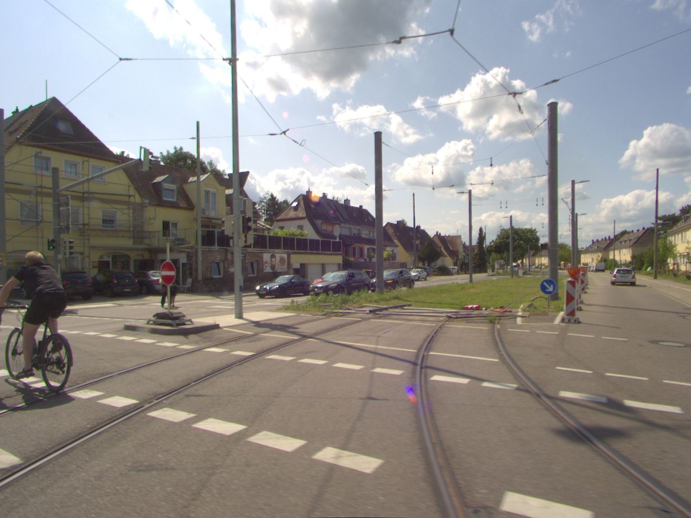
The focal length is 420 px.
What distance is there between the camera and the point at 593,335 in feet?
32.5

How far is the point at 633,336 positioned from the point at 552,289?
600cm

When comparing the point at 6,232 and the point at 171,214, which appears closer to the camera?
the point at 6,232

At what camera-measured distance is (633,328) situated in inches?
434

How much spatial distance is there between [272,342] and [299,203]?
47462 millimetres

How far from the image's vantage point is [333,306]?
16841 mm

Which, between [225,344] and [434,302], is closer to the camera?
[225,344]

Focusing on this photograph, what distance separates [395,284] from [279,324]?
17.0 metres

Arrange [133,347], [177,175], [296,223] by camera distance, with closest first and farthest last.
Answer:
[133,347], [177,175], [296,223]

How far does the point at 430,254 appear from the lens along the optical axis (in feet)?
259

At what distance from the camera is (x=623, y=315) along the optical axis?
557 inches

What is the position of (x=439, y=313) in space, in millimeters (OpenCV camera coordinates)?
(3347, 1871, 15051)

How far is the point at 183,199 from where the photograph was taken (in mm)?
35137

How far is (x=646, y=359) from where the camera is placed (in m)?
7.32

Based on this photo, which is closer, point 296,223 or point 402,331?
point 402,331

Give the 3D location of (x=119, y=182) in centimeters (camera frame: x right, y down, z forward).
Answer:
(-1600, -520, 3055)

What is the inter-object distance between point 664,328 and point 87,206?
1247 inches

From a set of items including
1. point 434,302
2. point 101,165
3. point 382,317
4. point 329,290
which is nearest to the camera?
point 382,317

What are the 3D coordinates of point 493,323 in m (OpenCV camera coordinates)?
(4.32, 1.80, 12.19)

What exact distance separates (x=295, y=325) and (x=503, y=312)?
7807mm

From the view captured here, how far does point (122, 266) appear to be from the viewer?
30.8 m

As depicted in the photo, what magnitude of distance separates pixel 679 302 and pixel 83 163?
116 feet

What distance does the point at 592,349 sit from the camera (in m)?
8.24
